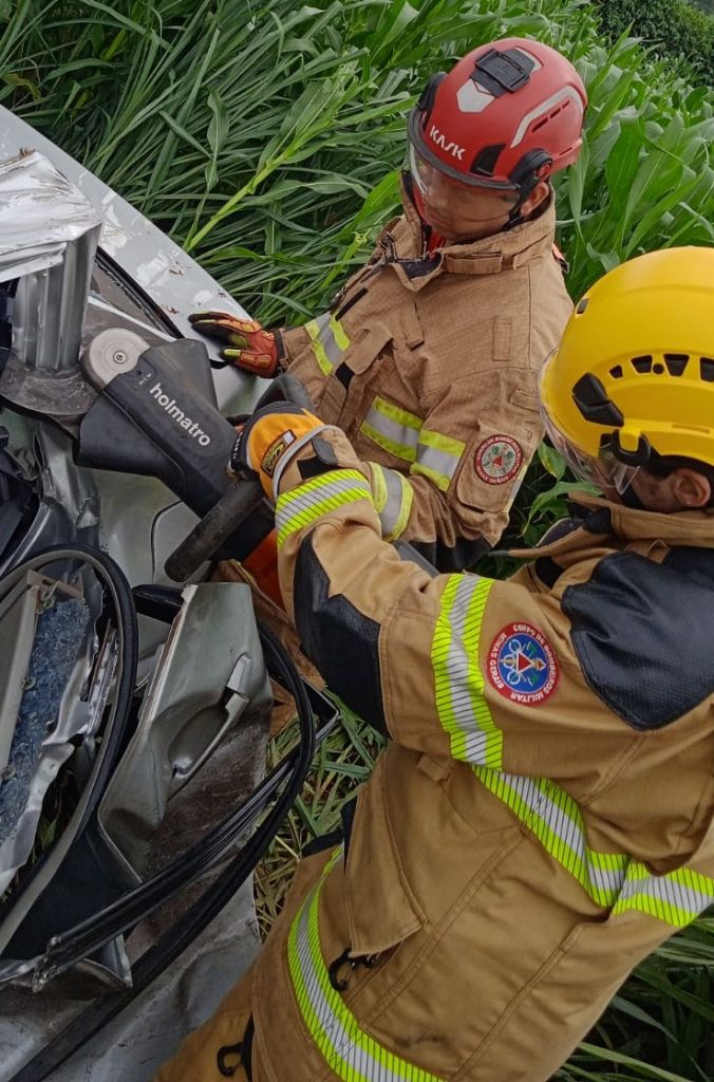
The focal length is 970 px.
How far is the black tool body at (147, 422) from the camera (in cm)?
131.7
